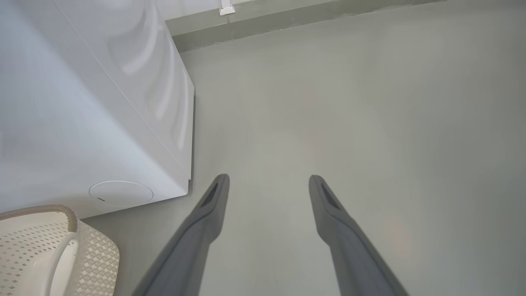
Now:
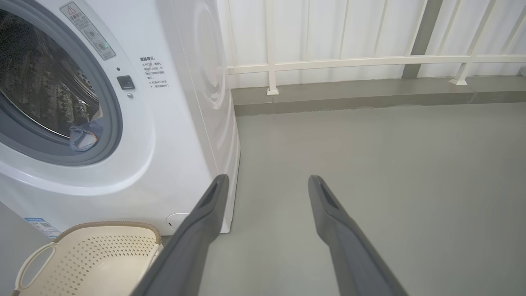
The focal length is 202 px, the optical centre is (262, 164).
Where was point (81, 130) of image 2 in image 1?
out of view
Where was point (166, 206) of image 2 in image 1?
[76, 178]
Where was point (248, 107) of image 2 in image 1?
[199, 34]
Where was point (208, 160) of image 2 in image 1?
[97, 90]
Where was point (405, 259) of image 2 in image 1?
[413, 190]
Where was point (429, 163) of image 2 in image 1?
[428, 71]
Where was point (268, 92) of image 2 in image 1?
[221, 11]
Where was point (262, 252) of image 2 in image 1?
[234, 212]
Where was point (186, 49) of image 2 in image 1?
out of view
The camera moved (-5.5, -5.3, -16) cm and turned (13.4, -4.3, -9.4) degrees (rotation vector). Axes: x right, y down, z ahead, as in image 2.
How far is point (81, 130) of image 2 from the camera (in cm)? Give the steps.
Same point in image 1: out of view, so can't triangulate
Depth by eye ≈ 51.0 cm
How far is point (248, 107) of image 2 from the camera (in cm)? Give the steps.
Same point in image 1: (199, 34)
Lens distortion: small
With the camera's turn undone = (199, 34) rotated by (-13.4, 4.3, 9.4) degrees = (237, 88)
Parallax in y = 88 - 107 = -19 px
Pixels from centre = 88 - 164 = -76 px
Depth = (focal length * move down - pixels from centre * move ahead) / parallax = (202 * (-5.3) - (-76) * (-16)) / (-19) = (-1070.6 - 1216) / (-19) = -2286.6 / (-19) = 120.3 cm
